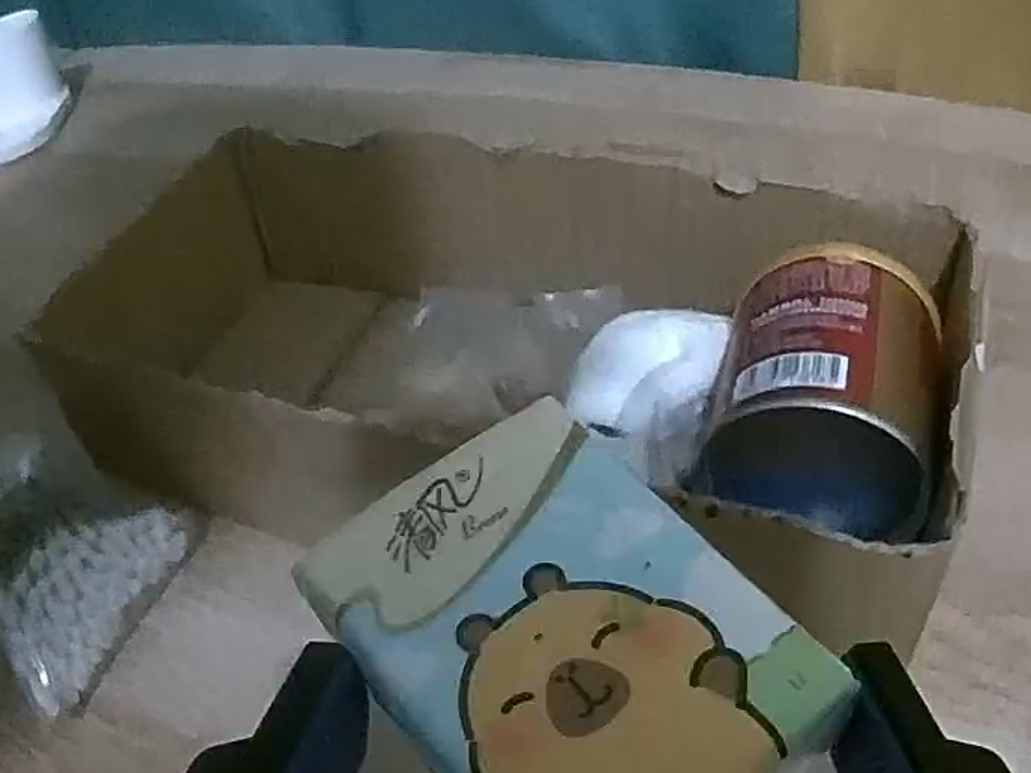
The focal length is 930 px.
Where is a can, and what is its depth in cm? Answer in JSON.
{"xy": [830, 383], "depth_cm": 19.4}
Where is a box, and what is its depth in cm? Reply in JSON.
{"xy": [580, 667], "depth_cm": 10.7}
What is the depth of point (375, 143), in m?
0.30
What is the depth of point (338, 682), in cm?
10.5
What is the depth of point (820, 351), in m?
0.20
